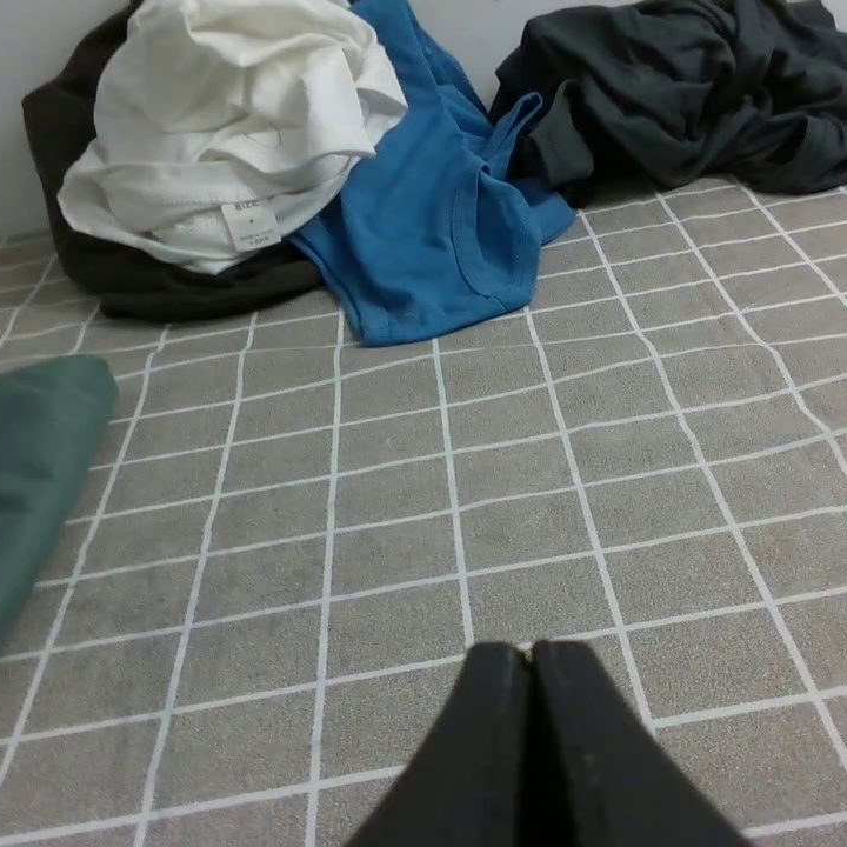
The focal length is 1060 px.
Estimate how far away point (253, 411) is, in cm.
50.6
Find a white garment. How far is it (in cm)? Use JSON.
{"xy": [251, 98], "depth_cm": 58.4}
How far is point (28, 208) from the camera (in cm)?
78.3
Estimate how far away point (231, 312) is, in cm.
59.7
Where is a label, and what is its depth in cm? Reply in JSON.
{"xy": [251, 215], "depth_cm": 59.0}
